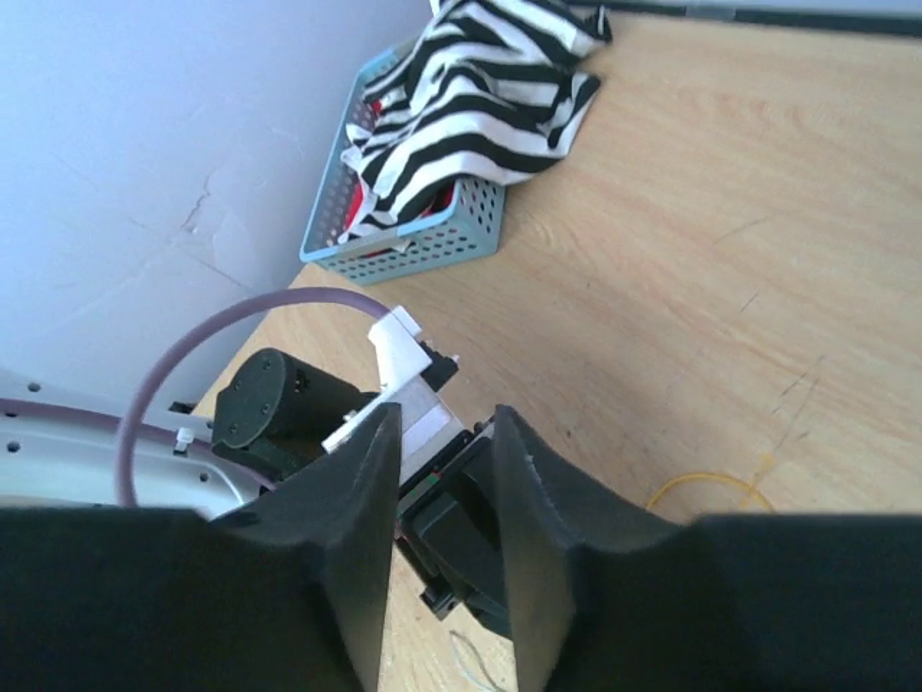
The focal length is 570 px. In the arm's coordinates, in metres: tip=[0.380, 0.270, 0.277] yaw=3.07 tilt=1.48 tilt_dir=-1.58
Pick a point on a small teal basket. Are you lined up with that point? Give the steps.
Small teal basket: at (458, 234)
Spot straight below the gripper: (725, 580)
Gap right in the image: about -0.143 m
Gap up in the image: about 0.309 m
Image right, in the arm's axes = (cos(yaw), sin(yaw)) = (cos(3.07), sin(3.07)) = (-0.997, 0.072)
Image up, in the arm's axes = (-sin(yaw), cos(yaw)) = (-0.072, -0.997)
Move = gap right * image right + gap up * image up = -0.143 * (-0.997, 0.072) + 0.309 * (-0.072, -0.997) = (0.120, -0.318) m
New position = tip + move = (0.380, 0.270) + (0.120, -0.318) = (0.500, -0.048) m
Length of the move = sqrt(0.120^2 + (-0.318)^2) = 0.340 m
Lined up (within 0.02 m)? 0.340 >= 0.02, so no
